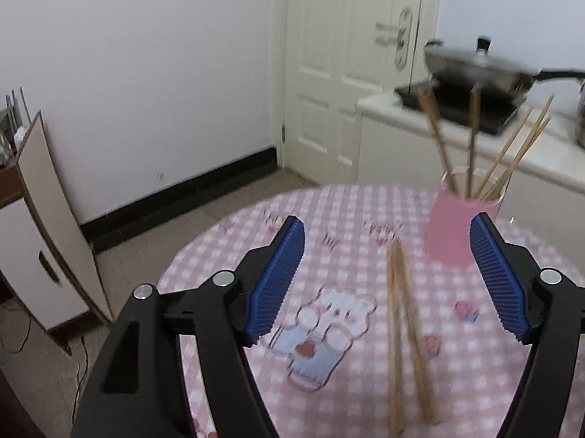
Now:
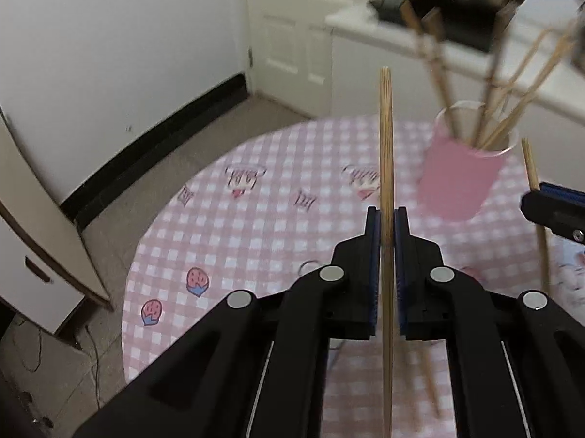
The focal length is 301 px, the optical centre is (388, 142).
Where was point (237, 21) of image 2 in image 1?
[273, 96]
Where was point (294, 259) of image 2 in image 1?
[315, 283]
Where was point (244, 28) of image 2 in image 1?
[280, 105]
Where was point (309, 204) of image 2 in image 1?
[333, 245]
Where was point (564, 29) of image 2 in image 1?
[569, 111]
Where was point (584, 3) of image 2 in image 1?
[584, 84]
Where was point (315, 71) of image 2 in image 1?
[343, 153]
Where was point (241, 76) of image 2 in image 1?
[273, 149]
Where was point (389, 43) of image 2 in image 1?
[411, 126]
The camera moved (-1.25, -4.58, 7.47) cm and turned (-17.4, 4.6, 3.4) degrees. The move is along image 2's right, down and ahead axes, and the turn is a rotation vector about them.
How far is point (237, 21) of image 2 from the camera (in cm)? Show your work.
Same point in image 1: (273, 96)
Lens distortion: too large to triangulate
Estimated depth ≈ 141.0 cm
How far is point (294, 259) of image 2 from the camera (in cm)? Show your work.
Same point in image 1: (315, 283)
Lens distortion: too large to triangulate
Estimated depth ≈ 26.8 cm
